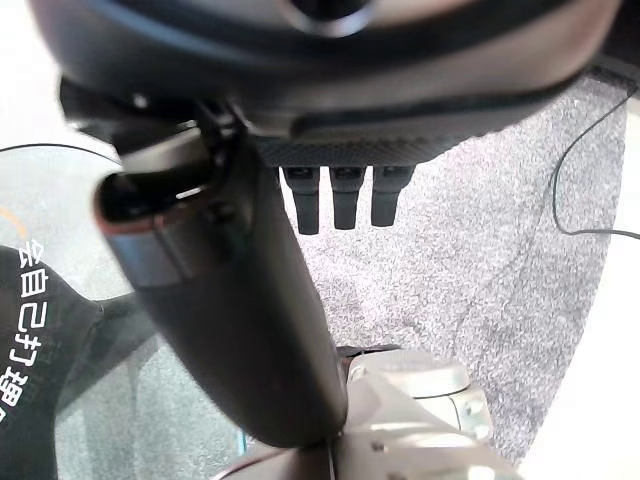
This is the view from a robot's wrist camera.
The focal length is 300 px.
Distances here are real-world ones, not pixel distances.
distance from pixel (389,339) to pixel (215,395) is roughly 554 mm
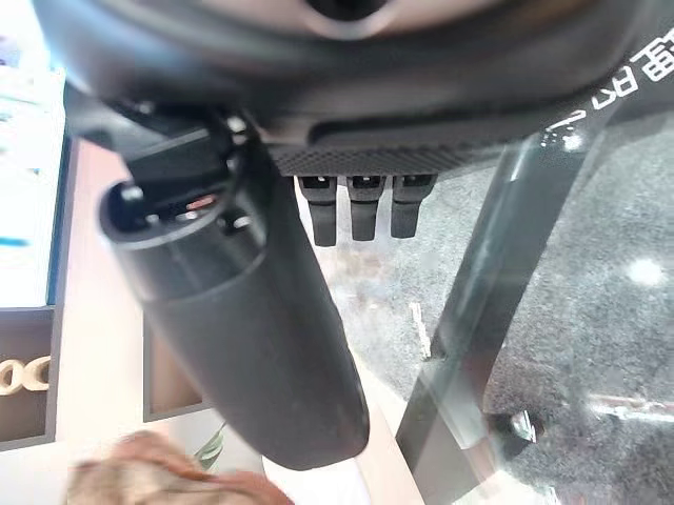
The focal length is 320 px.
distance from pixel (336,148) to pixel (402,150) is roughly 18 mm
